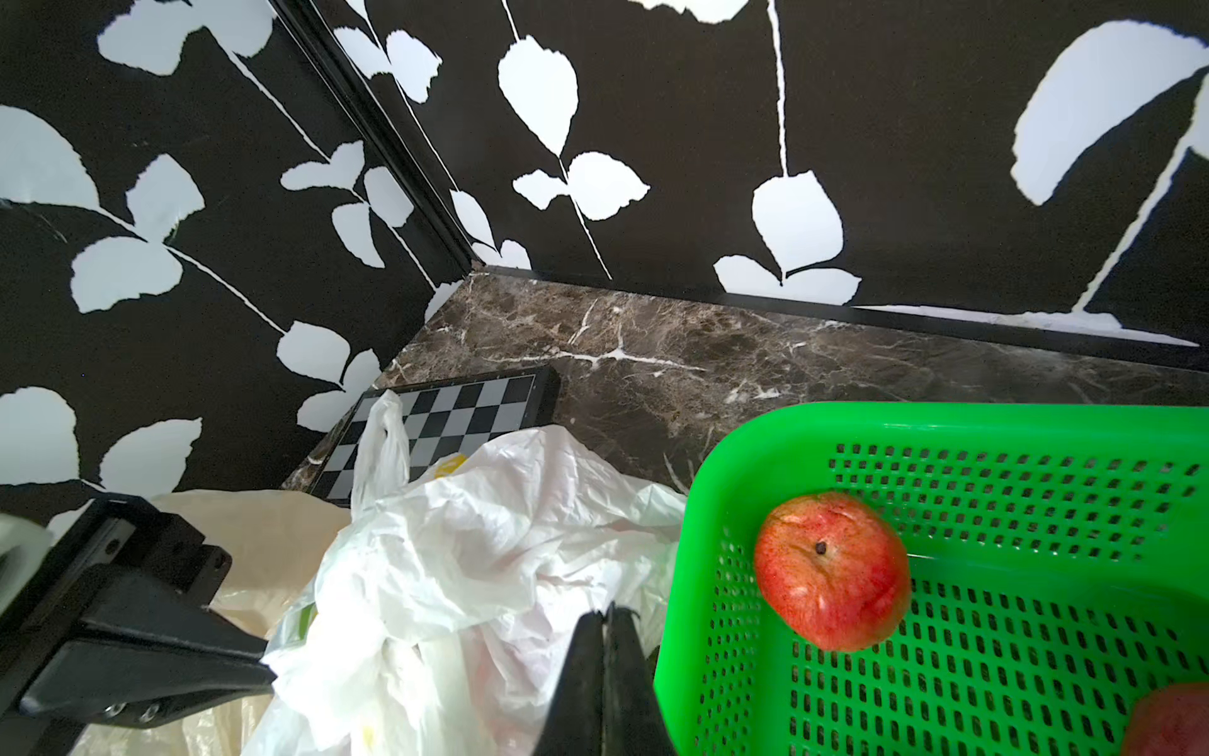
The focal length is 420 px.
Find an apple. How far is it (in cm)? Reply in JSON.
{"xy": [833, 571], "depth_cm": 20.7}
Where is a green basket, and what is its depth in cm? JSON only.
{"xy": [1047, 508], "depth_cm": 20.3}
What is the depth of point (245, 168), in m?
0.502
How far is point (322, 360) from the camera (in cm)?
60.8
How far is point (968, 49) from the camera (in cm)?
24.1
